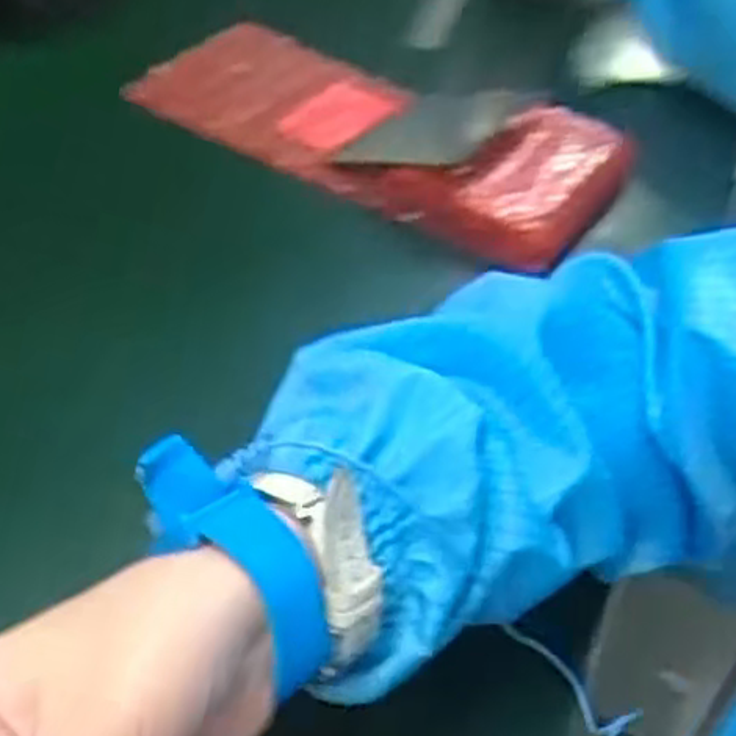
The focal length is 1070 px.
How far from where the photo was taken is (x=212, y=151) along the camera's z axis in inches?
24.56

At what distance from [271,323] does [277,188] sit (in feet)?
0.40

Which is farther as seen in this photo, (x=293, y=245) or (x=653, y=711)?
(x=653, y=711)

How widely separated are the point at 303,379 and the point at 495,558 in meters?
0.09

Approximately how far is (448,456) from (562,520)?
4.9 cm

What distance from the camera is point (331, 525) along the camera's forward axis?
0.27 m

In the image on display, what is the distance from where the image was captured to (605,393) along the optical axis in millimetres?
348

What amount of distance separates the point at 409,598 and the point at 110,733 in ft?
0.32

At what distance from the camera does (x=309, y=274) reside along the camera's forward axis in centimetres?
65.9

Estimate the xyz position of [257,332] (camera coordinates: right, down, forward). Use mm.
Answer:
(-74, -23, 718)

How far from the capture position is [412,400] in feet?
0.98

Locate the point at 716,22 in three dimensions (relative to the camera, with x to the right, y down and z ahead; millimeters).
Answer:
(237, -234, 764)

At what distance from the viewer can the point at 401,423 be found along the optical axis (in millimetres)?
296

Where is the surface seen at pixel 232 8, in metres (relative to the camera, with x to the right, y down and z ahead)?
(-0.145, -0.380, 1.171)

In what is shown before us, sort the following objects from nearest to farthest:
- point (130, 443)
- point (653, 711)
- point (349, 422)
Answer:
point (349, 422), point (130, 443), point (653, 711)

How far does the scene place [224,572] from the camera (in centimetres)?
25.3

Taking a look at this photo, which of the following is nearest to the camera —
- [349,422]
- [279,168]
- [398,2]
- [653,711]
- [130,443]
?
[349,422]

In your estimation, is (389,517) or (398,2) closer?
(389,517)

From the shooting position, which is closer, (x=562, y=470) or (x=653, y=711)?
(x=562, y=470)

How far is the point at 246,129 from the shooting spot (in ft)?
2.06

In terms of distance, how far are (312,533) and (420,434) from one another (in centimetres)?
4.5

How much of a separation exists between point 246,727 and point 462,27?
0.66 meters

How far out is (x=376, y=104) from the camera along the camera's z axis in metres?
0.68
